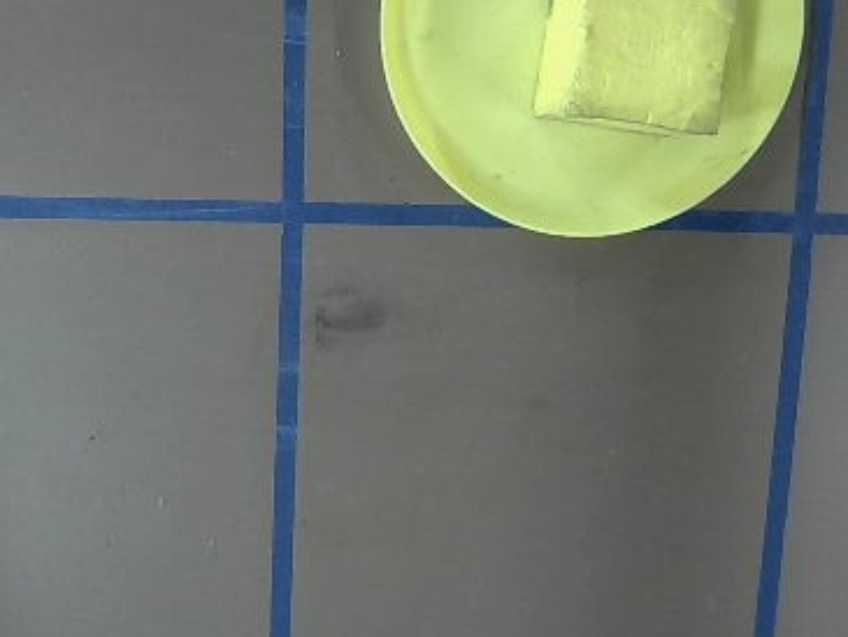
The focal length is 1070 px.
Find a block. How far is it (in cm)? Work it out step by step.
Pixel: (637, 49)
Endpoints: (542, 39), (727, 63)
Span in pixels = √((727 − 542)² + (63 − 39)²) = 187 px
Physical span ≈ 7.8 cm
Depth = focal length × physical span ÷ span in pixels = 1070 × 7.8 ÷ 187 = 44.6 cm
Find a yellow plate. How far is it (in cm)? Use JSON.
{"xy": [482, 12], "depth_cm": 48.1}
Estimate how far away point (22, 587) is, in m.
0.523
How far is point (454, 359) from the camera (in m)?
0.507
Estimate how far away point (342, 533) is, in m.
0.520
